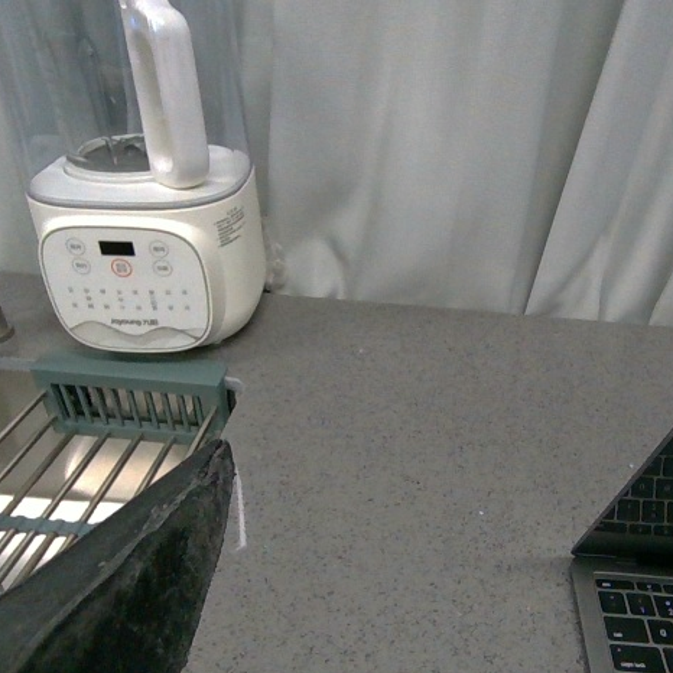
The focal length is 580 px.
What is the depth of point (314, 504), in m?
0.454
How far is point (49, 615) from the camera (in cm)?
6.0
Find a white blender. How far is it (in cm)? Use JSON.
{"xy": [120, 90], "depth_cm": 57.6}
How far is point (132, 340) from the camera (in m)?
0.570
